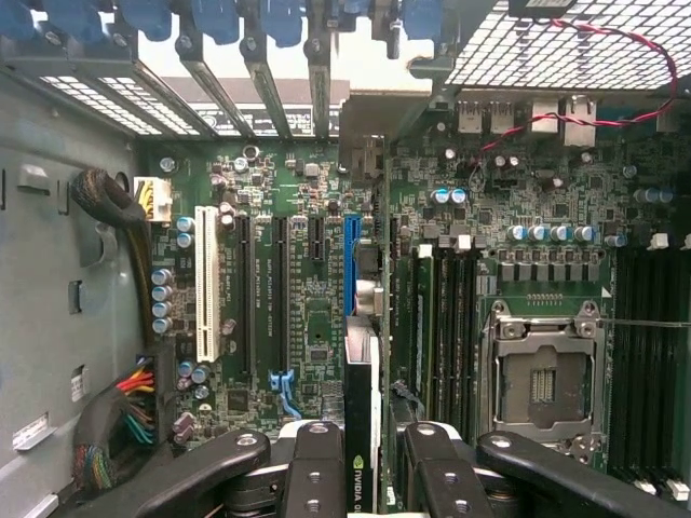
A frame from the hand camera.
Input: How far does the camera sit from pixel (297, 179)? Reply in plain English.
Output: The z-distance from the camera to pixel (297, 179) is 245 mm.
Input: Guess how far pixel (114, 389) is from the lens. Reply in plain English.
Output: Pixel (114, 389) sits 196 mm from the camera.
Input: From where the camera stands, is pixel (294, 255) or pixel (27, 465) closer? Reply in plain English.
Output: Of pixel (27, 465) and pixel (294, 255), the one nearer the lens is pixel (27, 465).
Input: Measure how far pixel (452, 151) and pixel (297, 179) are from each other. Reply in plain English.
Output: Pixel (452, 151) and pixel (297, 179) are 89 mm apart.
Input: distance from camera to pixel (452, 151)? Reply in plain English.
Output: The z-distance from the camera to pixel (452, 151) is 237 mm.
Input: In this picture, how far from the camera is pixel (19, 373)? Reply in plain English.
Output: The camera is separated from pixel (19, 373) by 152 mm.
